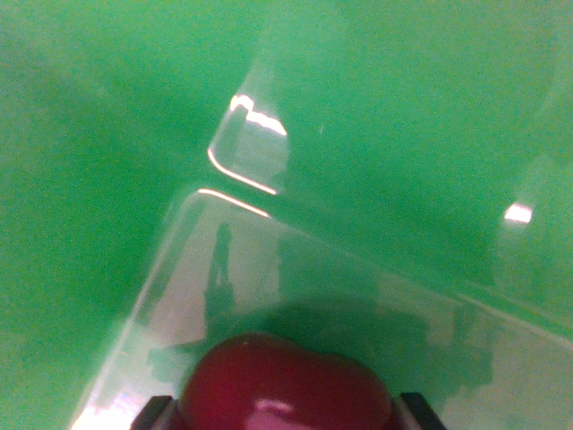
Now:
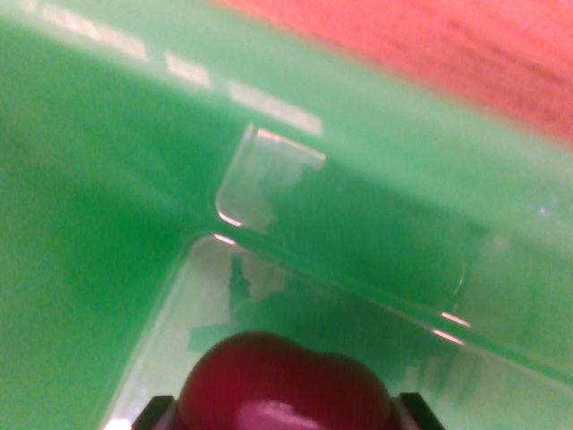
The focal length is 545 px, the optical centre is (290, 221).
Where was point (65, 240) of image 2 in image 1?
[6, 166]
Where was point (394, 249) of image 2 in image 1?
[426, 206]
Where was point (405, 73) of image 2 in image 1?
out of view
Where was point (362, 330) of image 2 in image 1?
[387, 303]
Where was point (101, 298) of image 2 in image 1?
[64, 256]
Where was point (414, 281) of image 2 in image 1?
[450, 245]
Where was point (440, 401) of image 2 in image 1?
[482, 390]
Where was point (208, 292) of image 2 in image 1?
[201, 258]
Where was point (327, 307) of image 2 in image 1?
[345, 277]
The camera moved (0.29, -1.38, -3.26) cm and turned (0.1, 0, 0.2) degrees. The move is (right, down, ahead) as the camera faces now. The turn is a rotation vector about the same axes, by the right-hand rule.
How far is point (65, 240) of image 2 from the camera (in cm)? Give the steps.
Same point in image 1: (6, 166)
Lens distortion: small
With the camera's turn undone = (6, 166) rotated by (-0.1, 0, -0.2) degrees = (6, 168)
Parallax in y = 168 - 240 = -72 px
Pixels from centre = 168 - 221 = -53 px
Depth = (focal length · move down - pixels from centre · move ahead) / parallax = (545 · (-1.38) - (-53) · (-3.26)) / (-72) = (-752.1 - 172.78) / (-72) = -924.88 / (-72) = 12.8 cm
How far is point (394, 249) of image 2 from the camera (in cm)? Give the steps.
Same point in image 1: (426, 206)
Lens distortion: small
With the camera's turn undone = (426, 206) rotated by (-0.1, 0, -0.2) degrees = (426, 206)
Parallax in y = 206 - 249 = -43 px
Pixels from centre = 206 - 221 = -15 px
Depth = (focal length · move down - pixels from centre · move ahead) / parallax = (545 · (-1.38) - (-15) · (-3.26)) / (-43) = (-752.1 - 48.9) / (-43) = -801 / (-43) = 18.6 cm
